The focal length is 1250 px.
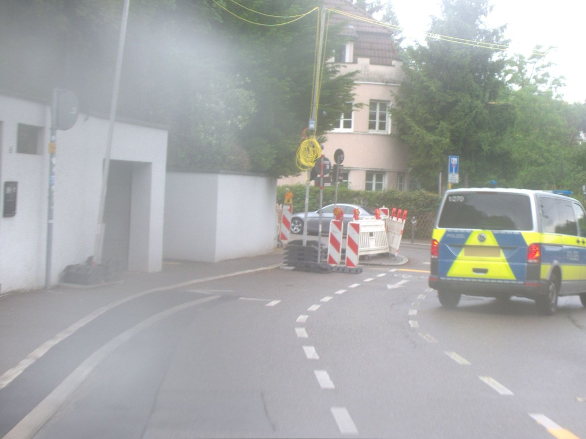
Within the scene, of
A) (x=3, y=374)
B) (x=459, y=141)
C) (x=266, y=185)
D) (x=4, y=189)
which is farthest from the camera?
(x=459, y=141)

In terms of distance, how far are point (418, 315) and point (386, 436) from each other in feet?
33.5

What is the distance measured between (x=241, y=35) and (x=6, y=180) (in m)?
14.8

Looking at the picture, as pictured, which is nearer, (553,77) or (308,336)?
(308,336)

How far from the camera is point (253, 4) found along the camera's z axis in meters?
31.3

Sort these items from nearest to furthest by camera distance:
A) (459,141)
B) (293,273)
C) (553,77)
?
1. (293,273)
2. (459,141)
3. (553,77)

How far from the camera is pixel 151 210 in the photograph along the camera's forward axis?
23.9 metres

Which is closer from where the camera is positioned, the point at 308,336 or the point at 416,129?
the point at 308,336

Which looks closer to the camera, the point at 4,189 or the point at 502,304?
the point at 4,189

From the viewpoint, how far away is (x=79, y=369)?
10.7m

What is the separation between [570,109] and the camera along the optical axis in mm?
74079

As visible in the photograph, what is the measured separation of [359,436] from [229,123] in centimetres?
2056

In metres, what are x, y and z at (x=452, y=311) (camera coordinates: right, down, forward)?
(2.43, 1.41, 19.25)

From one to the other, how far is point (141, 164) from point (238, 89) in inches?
258

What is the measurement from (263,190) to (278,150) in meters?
1.07

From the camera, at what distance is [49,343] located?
41.7 ft

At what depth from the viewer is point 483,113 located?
53482 mm

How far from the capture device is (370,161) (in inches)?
2185

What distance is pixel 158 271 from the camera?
78.4 feet

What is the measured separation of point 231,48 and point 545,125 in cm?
4368

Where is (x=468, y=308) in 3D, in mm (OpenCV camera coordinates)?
(2660, 1337, 19058)

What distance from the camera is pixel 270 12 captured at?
105 feet

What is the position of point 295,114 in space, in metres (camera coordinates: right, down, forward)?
(0.07, -2.69, 32.26)
